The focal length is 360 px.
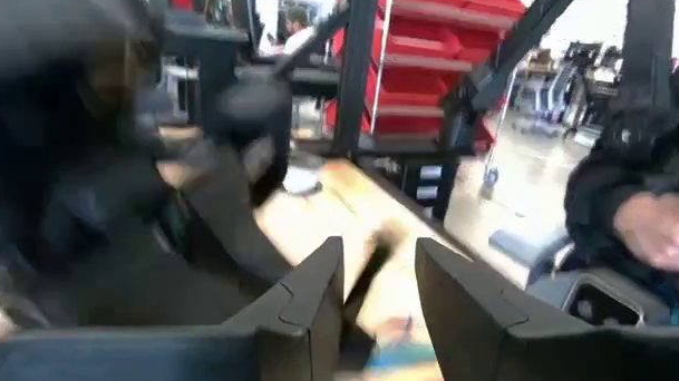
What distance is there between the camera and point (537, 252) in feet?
2.202

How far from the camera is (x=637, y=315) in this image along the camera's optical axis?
21.4 centimetres

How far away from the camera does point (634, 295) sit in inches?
8.70

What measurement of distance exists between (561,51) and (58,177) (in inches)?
194.91

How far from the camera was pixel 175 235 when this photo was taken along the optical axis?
0.442 feet

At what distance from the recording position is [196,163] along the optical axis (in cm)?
14.9

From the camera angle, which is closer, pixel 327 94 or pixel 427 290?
pixel 427 290

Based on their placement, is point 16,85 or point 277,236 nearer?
point 16,85

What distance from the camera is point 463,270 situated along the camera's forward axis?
8.1cm

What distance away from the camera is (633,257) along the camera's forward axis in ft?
2.043

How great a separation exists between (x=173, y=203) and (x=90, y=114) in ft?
0.133

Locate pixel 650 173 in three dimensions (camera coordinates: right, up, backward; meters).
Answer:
(0.417, 0.023, -0.468)

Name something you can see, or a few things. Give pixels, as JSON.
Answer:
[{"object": "blurred dark strip", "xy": [366, 269]}]

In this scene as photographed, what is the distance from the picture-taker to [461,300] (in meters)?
0.073

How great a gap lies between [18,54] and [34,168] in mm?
32

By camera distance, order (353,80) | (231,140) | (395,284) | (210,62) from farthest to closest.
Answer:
(210,62), (353,80), (395,284), (231,140)

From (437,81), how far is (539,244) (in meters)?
1.961

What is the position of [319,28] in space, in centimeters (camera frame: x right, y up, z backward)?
(-2.9, 23.3, -51.6)
